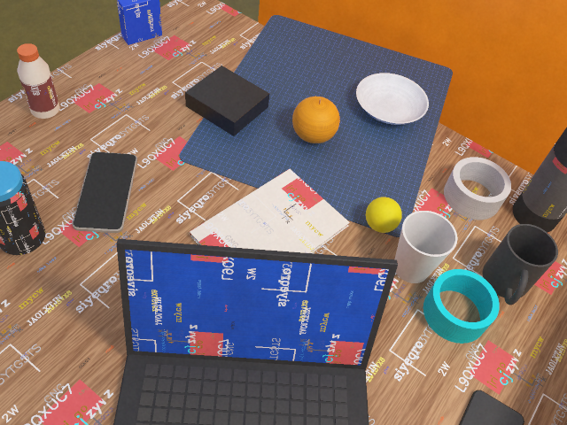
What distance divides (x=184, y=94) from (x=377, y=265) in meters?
0.582

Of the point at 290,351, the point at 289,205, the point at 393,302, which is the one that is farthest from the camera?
the point at 289,205

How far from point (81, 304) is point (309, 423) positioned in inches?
13.86

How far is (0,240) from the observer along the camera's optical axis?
2.672 feet

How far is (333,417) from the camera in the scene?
0.741 m

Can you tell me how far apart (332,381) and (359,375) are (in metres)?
0.037

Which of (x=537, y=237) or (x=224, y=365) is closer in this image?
(x=224, y=365)

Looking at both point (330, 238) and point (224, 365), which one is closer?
point (224, 365)

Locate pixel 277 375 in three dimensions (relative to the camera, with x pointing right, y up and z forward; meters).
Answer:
(-0.008, -0.215, 0.765)

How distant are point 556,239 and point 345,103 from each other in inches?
17.55

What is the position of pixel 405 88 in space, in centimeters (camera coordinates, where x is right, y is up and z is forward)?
(23.7, 24.2, 113.3)

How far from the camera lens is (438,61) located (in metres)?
1.342

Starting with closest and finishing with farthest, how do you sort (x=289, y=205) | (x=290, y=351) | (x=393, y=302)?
1. (x=290, y=351)
2. (x=393, y=302)
3. (x=289, y=205)

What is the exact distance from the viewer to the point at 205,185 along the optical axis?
37.79 inches

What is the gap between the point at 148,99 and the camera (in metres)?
1.066

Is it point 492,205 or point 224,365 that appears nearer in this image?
point 224,365

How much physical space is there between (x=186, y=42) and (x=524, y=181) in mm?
702

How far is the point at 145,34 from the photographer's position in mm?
1155

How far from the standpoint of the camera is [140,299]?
69.9 centimetres

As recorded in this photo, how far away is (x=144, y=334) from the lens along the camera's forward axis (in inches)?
29.05

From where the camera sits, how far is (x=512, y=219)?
0.984 m

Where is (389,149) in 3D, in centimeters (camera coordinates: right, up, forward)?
(19.1, 11.4, 105.1)

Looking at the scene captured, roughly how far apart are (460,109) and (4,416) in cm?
113.2
